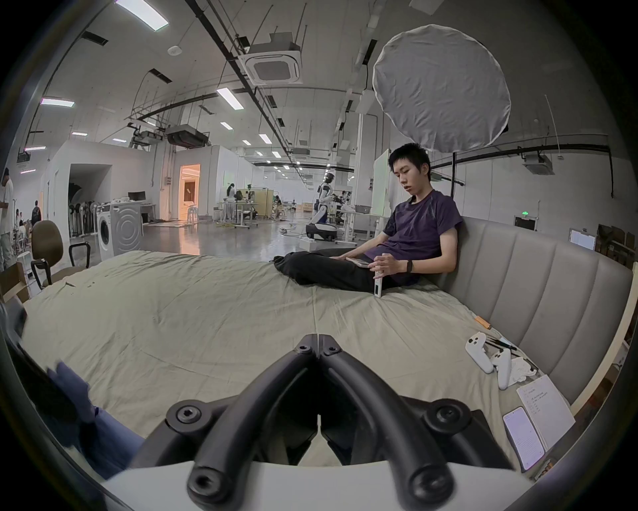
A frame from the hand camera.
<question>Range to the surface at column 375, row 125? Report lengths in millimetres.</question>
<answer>5112</answer>
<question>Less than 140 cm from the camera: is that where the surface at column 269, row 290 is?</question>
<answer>Yes.</answer>
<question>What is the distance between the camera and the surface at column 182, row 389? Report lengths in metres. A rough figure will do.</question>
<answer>0.23</answer>
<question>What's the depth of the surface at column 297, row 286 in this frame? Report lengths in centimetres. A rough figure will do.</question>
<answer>74</answer>
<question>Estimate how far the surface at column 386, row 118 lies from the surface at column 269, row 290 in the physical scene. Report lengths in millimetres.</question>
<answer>6964</answer>
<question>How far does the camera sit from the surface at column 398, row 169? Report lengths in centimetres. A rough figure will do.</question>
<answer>80</answer>
